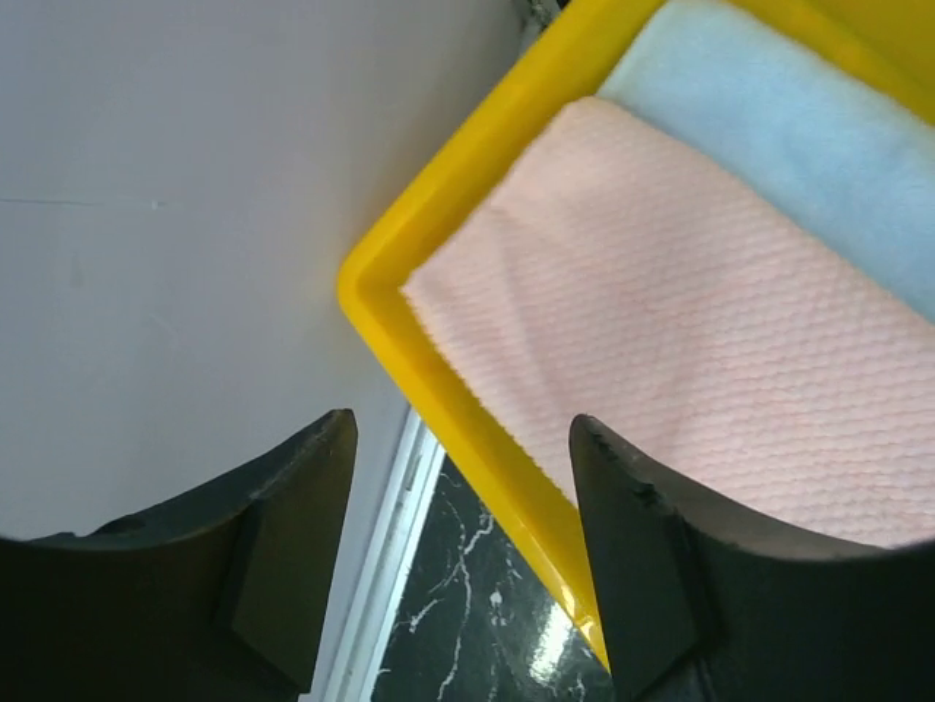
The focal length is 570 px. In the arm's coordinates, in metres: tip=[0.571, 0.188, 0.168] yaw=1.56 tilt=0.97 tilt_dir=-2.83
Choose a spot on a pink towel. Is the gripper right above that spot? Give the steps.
Pink towel: at (624, 285)
Where the gripper would land: (561, 410)
Gap right in the picture ≈ 0.024 m
Gap up in the picture ≈ 0.052 m
Picture right, in the arm's axes = (cos(yaw), sin(yaw)) = (cos(1.56), sin(1.56)) = (0.011, 1.000)
Picture up, in the arm's axes = (-sin(yaw), cos(yaw)) = (-1.000, 0.011)
Move = gap right · picture right + gap up · picture up = 0.024 · (0.011, 1.000) + 0.052 · (-1.000, 0.011) = (-0.052, 0.025) m
Target = tip + move = (0.571, 0.188) + (-0.052, 0.025) = (0.519, 0.213) m
Length of the move = √((-0.052)² + 0.025²) = 0.058 m
Lined up (within 0.02 m)? 0.058 ≥ 0.02, so no
